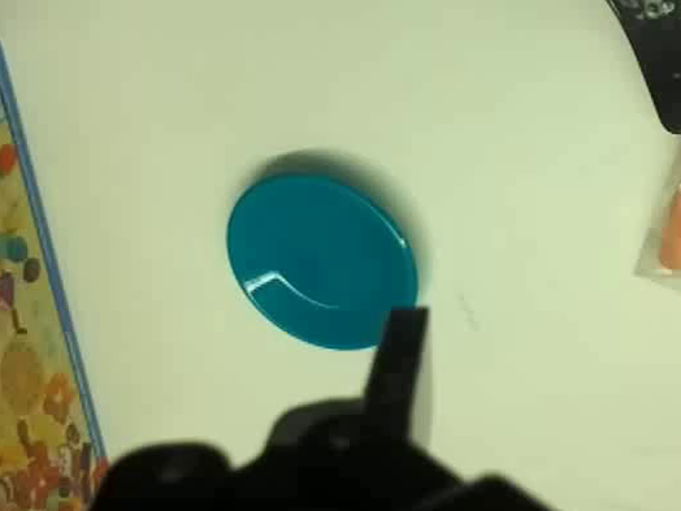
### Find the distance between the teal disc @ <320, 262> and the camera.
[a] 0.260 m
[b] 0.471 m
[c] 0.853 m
b

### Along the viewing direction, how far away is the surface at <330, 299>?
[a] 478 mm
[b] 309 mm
a

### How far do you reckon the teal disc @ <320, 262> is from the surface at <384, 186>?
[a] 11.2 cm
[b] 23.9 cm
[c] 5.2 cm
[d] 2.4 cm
c

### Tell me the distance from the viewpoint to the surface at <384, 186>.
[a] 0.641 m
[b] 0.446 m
b

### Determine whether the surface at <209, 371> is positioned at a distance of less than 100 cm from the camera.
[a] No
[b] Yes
b

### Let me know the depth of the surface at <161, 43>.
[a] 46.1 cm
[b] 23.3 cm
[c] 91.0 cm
a

